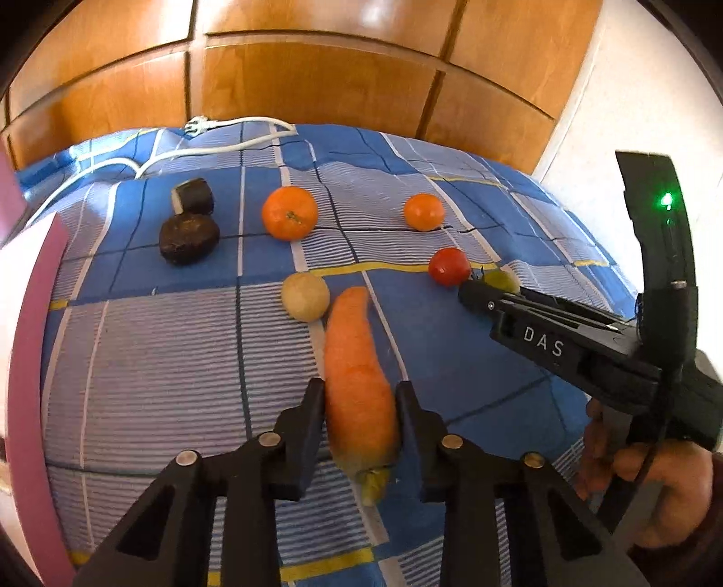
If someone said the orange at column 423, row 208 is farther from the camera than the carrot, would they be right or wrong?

right

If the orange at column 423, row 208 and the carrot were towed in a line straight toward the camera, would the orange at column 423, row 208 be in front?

no

